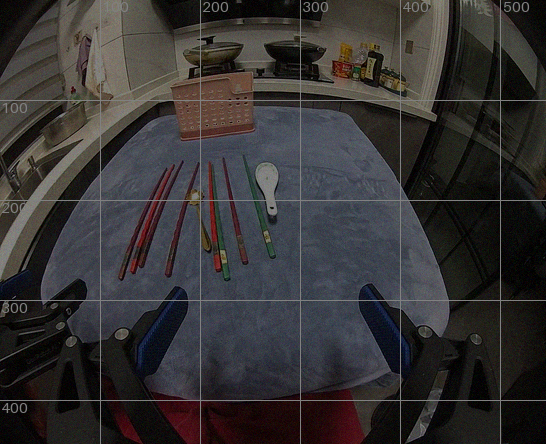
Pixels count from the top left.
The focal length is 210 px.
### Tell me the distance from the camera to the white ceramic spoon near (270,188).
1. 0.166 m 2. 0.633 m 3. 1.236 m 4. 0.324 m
4.

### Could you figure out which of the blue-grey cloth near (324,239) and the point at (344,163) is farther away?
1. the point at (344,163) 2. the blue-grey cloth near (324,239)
1.

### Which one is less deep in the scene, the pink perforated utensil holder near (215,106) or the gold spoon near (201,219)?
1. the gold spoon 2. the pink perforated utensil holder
1.

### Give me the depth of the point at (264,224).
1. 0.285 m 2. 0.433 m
1.

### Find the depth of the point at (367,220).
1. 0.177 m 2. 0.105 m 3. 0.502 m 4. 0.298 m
4.

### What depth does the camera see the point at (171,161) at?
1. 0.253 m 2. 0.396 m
2.

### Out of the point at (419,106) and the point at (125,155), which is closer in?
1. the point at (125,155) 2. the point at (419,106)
1.

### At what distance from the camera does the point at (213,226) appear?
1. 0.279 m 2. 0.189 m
1.

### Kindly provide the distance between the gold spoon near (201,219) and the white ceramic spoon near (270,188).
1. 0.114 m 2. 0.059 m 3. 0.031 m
1.

